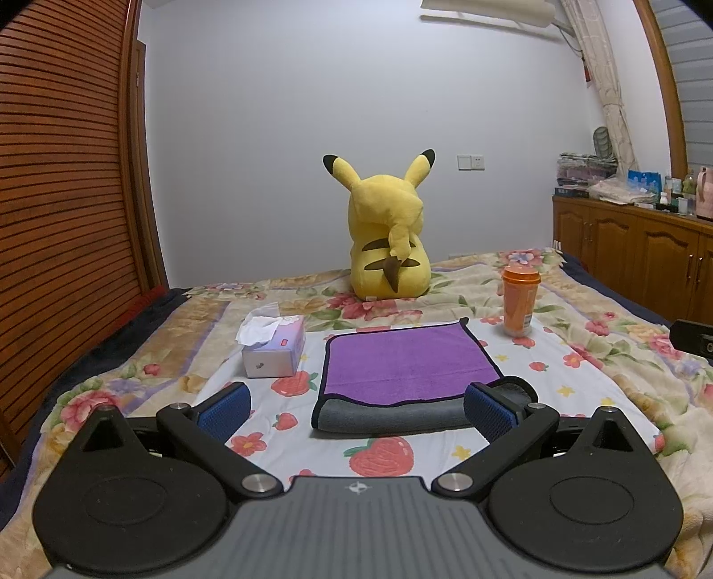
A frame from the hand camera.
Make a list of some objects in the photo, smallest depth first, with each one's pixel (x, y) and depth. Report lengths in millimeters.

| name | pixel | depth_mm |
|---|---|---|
| white strawberry print cloth | [278, 436] | 417 |
| tissue box | [280, 356] | 551 |
| purple towel | [432, 363] | 563 |
| orange plastic bottle | [521, 283] | 585 |
| yellow Pikachu plush toy | [389, 260] | 875 |
| white light switch | [477, 161] | 1775 |
| white light switch | [464, 161] | 1776 |

